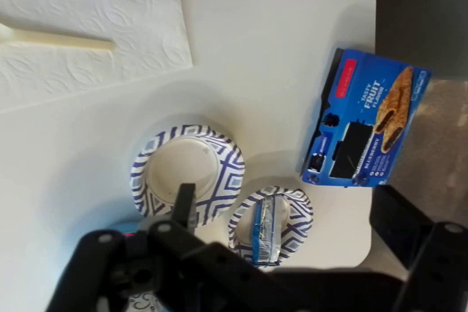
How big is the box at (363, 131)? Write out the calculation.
Real size ≈ 19.1 cm
Edge pixels: (348, 186), (384, 58)
Size in pixels = √((384 − 348)² + (186 − 58)²) = 133 px
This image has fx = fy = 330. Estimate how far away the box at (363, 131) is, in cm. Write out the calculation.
Distance from the camera = focal length × real size / size in pixels = 330 × 19.1 / 133 = 47.4 cm
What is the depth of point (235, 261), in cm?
9.0
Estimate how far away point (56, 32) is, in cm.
33.8
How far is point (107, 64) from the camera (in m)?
0.366
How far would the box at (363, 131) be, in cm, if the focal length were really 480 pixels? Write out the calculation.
Distance from the camera = focal length × real size / size in pixels = 480 × 19.1 / 133 = 68.9 cm
